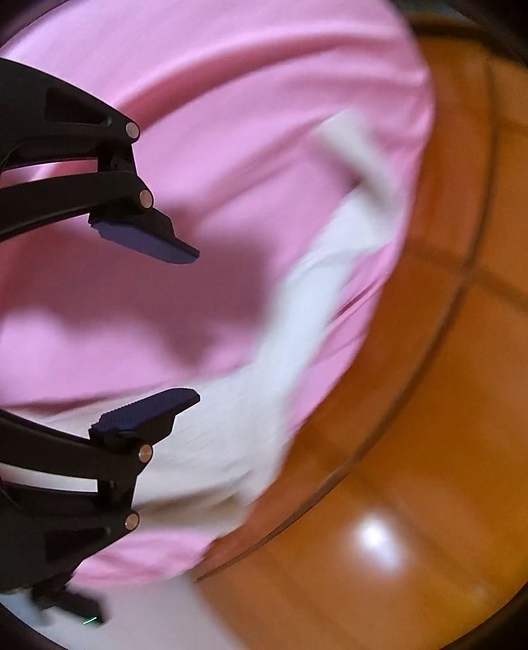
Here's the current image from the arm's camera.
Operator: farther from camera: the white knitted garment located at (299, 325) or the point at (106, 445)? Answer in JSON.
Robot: {"answer": "white knitted garment located at (299, 325)"}
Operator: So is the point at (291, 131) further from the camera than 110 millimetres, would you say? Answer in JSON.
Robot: {"answer": true}
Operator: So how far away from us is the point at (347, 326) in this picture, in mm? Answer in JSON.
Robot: {"answer_mm": 322}
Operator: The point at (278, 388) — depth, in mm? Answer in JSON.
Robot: {"answer_mm": 280}
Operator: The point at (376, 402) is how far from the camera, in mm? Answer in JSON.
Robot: {"answer_mm": 338}
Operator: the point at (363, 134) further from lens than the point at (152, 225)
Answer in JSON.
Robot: {"answer": true}
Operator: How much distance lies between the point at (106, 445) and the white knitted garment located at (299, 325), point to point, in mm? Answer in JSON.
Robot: {"answer_mm": 225}
